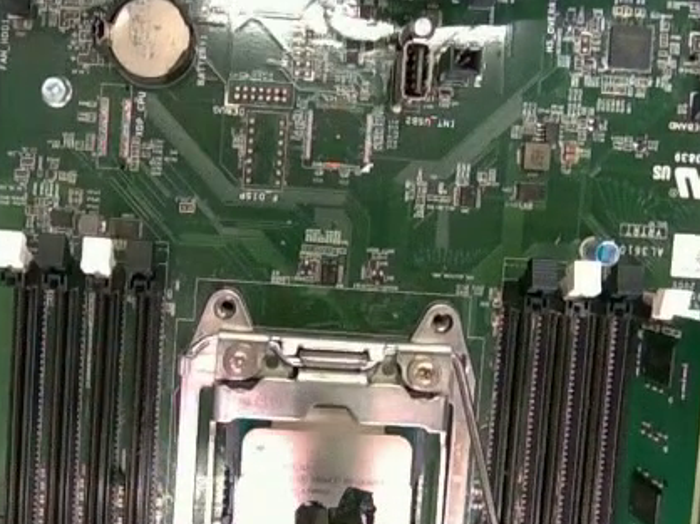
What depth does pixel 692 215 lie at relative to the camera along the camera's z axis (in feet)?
0.60

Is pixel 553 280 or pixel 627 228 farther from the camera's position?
pixel 627 228

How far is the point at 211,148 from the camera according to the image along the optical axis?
16.8 centimetres

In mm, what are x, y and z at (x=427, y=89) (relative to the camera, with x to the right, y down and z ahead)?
(18, -41, 159)

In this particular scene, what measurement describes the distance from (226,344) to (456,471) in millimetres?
69

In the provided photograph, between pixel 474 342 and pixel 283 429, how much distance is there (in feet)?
0.18

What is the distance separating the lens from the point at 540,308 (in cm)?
16.7

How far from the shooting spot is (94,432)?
0.17 metres

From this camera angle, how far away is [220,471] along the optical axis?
169 millimetres

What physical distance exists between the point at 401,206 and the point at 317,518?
0.259 ft

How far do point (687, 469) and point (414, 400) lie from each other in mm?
62

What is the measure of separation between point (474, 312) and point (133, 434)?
0.308ft

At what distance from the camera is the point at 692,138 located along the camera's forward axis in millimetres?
181

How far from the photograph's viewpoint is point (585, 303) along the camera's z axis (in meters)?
0.17

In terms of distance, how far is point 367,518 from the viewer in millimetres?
162

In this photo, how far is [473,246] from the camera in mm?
176

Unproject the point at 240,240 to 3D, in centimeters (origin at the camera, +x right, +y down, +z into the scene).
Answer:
(-2.8, -0.6, 16.9)

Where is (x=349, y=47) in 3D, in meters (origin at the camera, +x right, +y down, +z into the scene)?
(0.000, -0.055, 0.170)

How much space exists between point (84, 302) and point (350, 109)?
0.274ft
